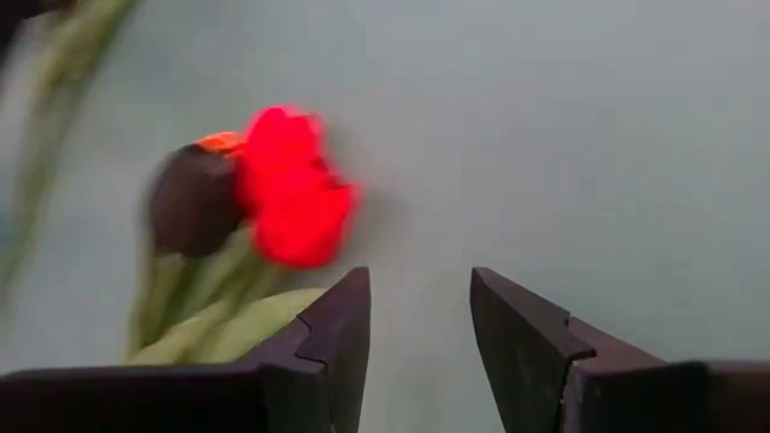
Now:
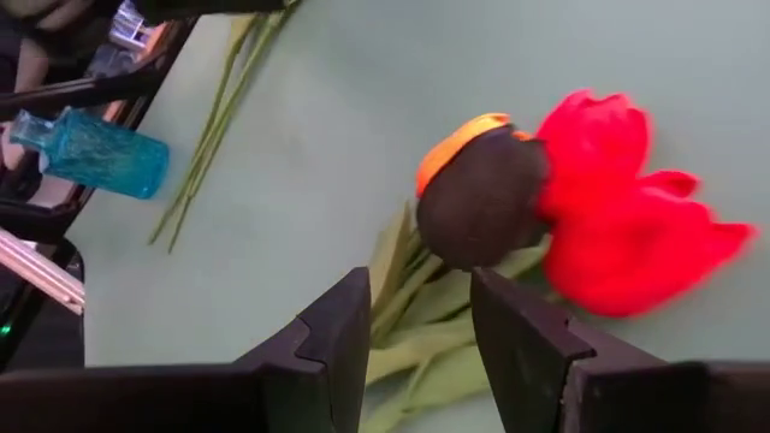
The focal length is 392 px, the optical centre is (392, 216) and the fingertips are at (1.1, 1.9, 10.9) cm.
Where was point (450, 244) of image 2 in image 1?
[176, 240]
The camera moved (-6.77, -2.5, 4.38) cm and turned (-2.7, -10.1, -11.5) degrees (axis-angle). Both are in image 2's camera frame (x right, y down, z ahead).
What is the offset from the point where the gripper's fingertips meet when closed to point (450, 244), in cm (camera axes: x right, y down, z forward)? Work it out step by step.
In image 1: (176, 240)
Lens distortion: small
With the camera's turn undone = (176, 240) rotated by (2.7, 10.1, 11.5) degrees = (260, 187)
Parallax in x = 260 - 450 = -190 px
Pixels from centre = 260 - 392 = -132 px
Depth = (focal length · move right - pixels from centre · move ahead) / parallax = (392 · (-6.77) - (-132) · 4.38) / (-190) = (-2653.84 - (-578.16)) / (-190) = -2075.68 / (-190) = 10.9 cm
Right of the camera = (x - centre x) · depth / focal length = (450 - 392) · 10.9 / 392 = 1.6 cm
Down from the camera = (y - centre y) · depth / focal length = (244 - 216) · 10.9 / 392 = 0.8 cm
Offset = (right, down, depth) - fingertips = (1.6, 0.8, 10.9) - (1.1, 1.9, 10.9) = (0.5, -1.1, 0.0) cm
Would closing now pinch that exact spot? maybe
